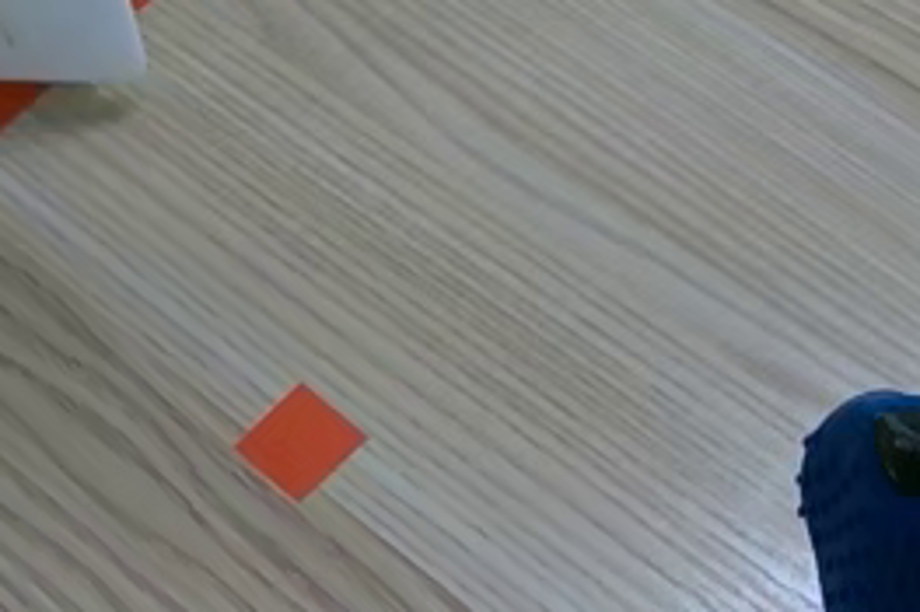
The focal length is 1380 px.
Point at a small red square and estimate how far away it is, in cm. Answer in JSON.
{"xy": [302, 442], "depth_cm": 28.7}
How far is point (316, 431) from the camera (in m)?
0.288
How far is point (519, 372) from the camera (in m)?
0.294
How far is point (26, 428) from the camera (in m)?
0.288
